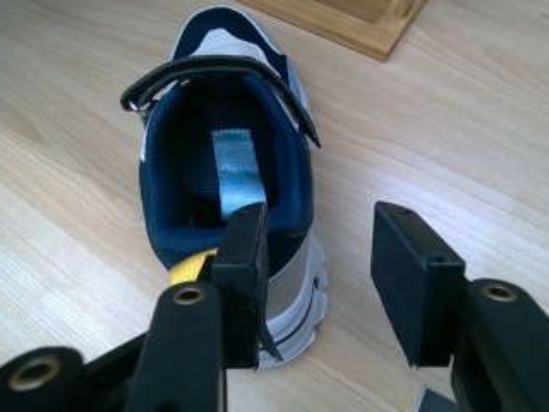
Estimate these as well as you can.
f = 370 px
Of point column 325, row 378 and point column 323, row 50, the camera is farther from point column 323, row 50.
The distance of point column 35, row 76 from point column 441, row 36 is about 318 mm.
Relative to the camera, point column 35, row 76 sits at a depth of 300 mm.
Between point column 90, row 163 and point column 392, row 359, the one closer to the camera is point column 392, row 359.
